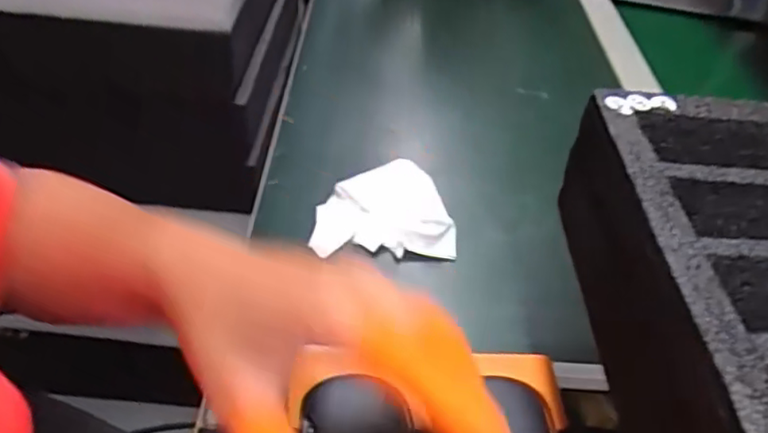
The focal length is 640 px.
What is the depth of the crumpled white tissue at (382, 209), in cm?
48.6
